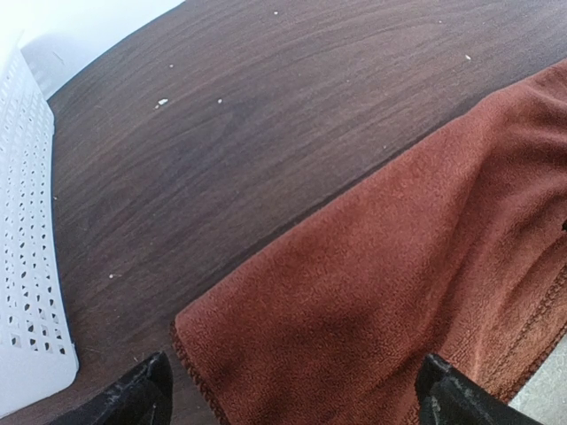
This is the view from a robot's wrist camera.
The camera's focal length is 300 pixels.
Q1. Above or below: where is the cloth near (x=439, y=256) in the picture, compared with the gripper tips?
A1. Above

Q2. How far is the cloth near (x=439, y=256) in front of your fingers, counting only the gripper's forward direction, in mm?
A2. Around 48 millimeters

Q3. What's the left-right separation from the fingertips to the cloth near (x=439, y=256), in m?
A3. 0.069 meters right

